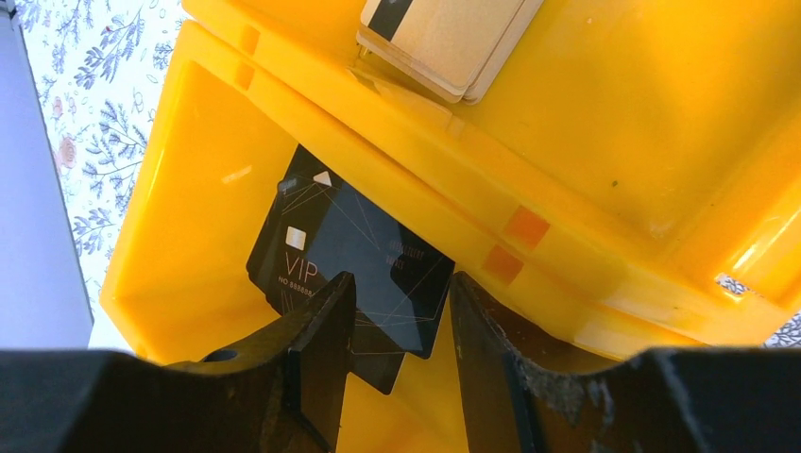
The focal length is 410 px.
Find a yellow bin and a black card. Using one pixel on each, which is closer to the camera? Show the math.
Yellow bin: at (602, 188), depth ≈ 13.9 cm
Black card: at (329, 233), depth ≈ 18.0 cm
Comparison: 13.9 < 18.0
Answer: yellow bin
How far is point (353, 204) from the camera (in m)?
0.172
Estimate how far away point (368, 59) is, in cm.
16.4
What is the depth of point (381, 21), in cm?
15.4
